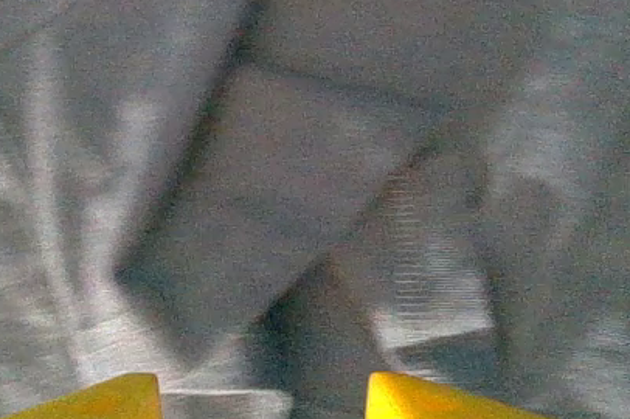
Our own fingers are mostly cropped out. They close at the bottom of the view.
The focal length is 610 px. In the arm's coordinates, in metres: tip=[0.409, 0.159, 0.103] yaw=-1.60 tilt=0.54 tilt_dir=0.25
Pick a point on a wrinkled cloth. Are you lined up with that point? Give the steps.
Wrinkled cloth: at (259, 103)
Going straight down, the gripper lands at: (310, 313)
Error right in the image ~ -0.015 m
Error up in the image ~ 0.063 m
Image right, in the arm's axes = (cos(yaw), sin(yaw)) = (cos(-1.60), sin(-1.60)) = (-0.029, -1.000)
Image up, in the arm's axes = (-sin(yaw), cos(yaw)) = (1.000, -0.029)
Move = error right * image right + error up * image up = -0.015 * (-0.029, -1.000) + 0.063 * (1.000, -0.029) = (0.063, 0.013) m
Target = tip + move = (0.409, 0.159) + (0.063, 0.013) = (0.472, 0.172) m
Length of the move = sqrt(0.063**2 + 0.013**2) = 0.064 m
Lined up (within 0.02 m)? 0.064 >= 0.02, so no
